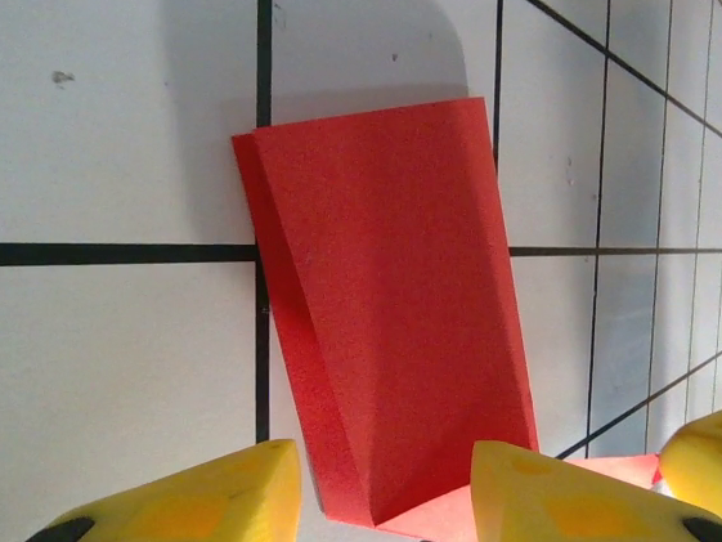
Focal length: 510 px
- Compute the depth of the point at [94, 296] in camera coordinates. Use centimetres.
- Estimated at 9.7 cm.
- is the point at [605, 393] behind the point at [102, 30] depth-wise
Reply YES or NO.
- YES.
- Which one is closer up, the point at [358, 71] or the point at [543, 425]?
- That's the point at [358, 71].
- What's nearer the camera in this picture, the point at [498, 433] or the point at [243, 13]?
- The point at [243, 13] is nearer.
